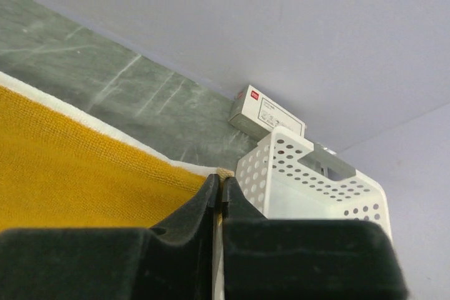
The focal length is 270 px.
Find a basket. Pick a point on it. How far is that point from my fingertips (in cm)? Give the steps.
Where the fingertips would meet: at (223, 182), depth ≈ 14.9 cm
Basket: at (288, 190), depth ≈ 39.2 cm
Ahead = object depth - fingertip depth = 39.2 - 14.9 = 24.3 cm
Right of the fingertips ≈ 8.5 cm
Down from the fingertips ≈ 4.1 cm
Distance = √(ahead² + right² + down²) = √(24.3² + 8.5² + 4.1²) = 26.1 cm
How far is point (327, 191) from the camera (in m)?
0.40
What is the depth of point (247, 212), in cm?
9.0
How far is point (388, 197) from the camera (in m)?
0.40
